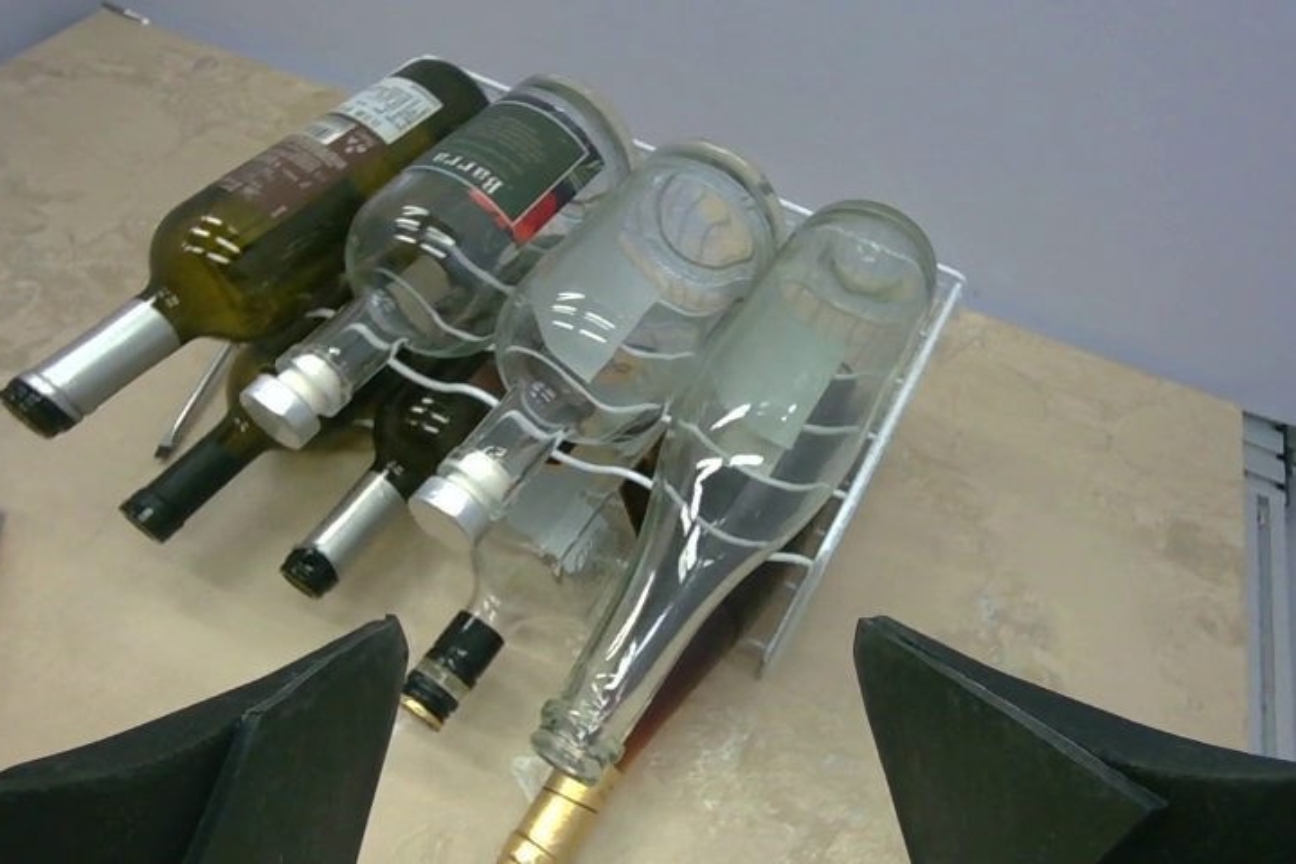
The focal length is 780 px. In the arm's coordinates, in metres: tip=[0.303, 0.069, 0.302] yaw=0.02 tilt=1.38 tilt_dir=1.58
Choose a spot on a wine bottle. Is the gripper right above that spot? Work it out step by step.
Wine bottle: at (456, 216)
Going straight down, the gripper lands: below the picture
Error right in the picture ≈ -0.076 m
Error up in the picture ≈ 0.245 m
Picture right, in the arm's axes = (cos(yaw), sin(yaw)) = (cos(0.02), sin(0.02)) = (1.000, 0.020)
Picture up, in the arm's axes = (-sin(yaw), cos(yaw)) = (-0.020, 1.000)
Move = error right · picture right + error up · picture up = -0.076 · (1.000, 0.020) + 0.245 · (-0.020, 1.000) = (-0.081, 0.243) m
Goal = tip + move = (0.303, 0.069) + (-0.081, 0.243) = (0.222, 0.312) m
Distance to move = √((-0.081)² + 0.243²) = 0.256 m
Lined up (within 0.02 m)? 0.256 ≥ 0.02, so no
